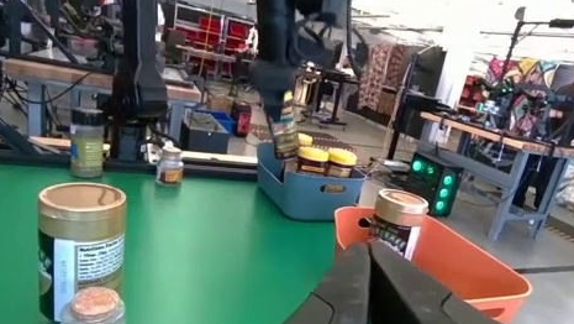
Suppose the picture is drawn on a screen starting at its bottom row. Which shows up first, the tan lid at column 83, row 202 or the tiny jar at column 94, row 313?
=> The tiny jar
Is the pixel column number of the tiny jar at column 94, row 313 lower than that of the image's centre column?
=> Yes
